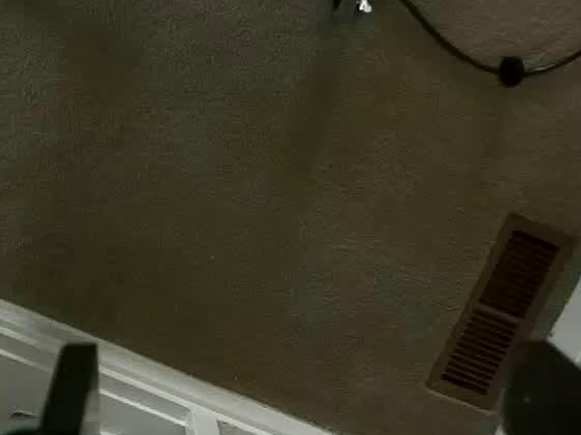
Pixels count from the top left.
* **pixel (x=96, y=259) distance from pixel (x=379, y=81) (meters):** 0.54
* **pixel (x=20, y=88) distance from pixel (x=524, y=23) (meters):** 0.79
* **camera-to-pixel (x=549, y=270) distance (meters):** 1.36
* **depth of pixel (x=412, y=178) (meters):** 1.29
